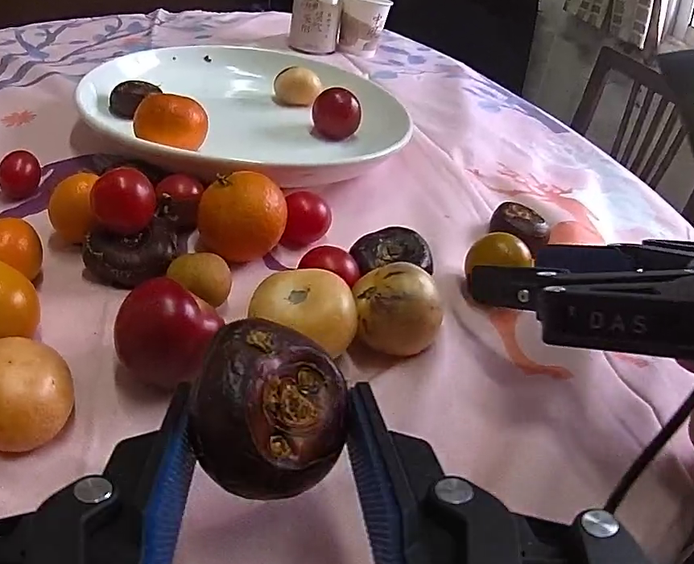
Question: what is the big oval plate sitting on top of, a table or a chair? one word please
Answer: table

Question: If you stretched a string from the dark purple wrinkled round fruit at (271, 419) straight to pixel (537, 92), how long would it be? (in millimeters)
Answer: 1927

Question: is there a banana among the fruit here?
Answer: no, there's no banana in view.

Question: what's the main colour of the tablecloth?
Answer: light pink

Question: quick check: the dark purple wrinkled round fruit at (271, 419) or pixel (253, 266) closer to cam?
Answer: dark purple wrinkled round fruit at (271, 419)

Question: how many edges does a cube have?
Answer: a cube has 12 edges.

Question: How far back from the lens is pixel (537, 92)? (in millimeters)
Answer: 1707

